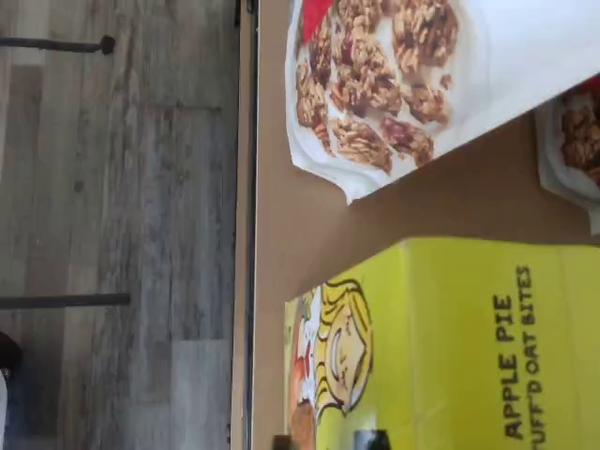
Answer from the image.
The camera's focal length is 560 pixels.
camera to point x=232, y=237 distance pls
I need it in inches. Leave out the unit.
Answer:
39.8
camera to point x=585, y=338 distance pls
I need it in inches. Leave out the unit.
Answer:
4.7
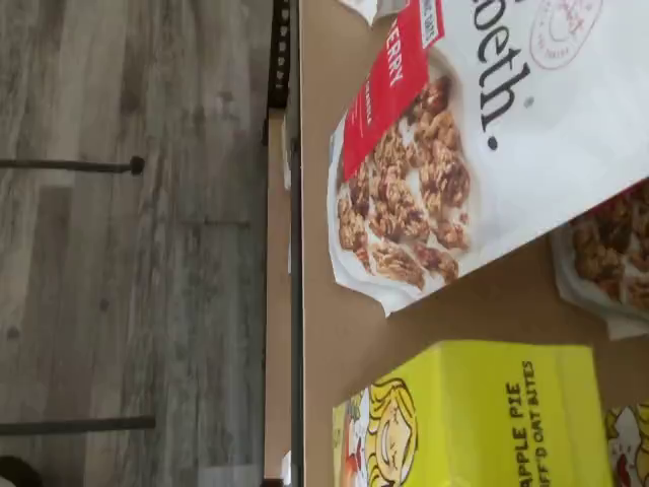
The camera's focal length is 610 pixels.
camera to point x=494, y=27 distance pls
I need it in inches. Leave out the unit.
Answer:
8.6
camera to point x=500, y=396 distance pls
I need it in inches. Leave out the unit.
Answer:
6.7
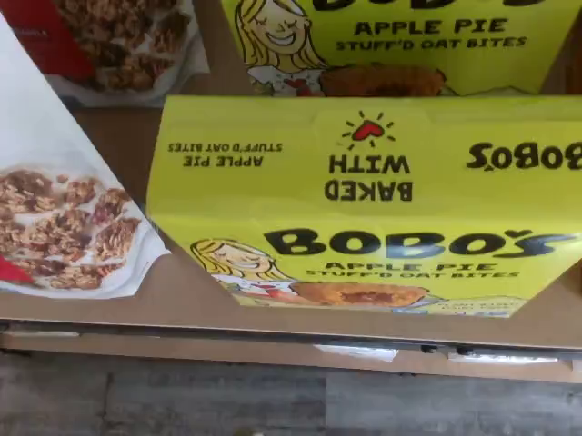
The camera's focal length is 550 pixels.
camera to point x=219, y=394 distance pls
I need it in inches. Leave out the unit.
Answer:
40.8
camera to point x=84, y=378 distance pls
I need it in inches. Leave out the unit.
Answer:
42.6
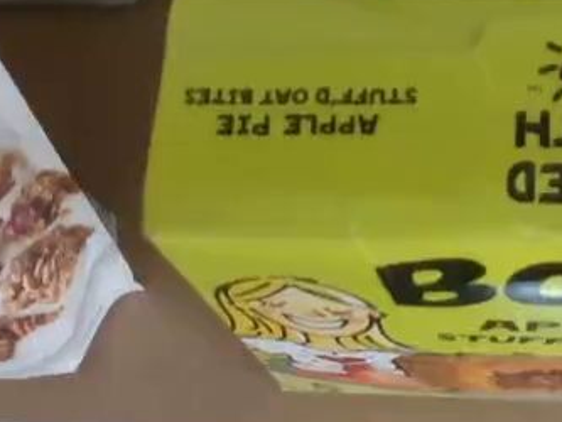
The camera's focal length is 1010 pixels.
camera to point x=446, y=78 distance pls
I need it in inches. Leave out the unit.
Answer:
6.9
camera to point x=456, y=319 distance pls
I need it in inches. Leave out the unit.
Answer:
8.1
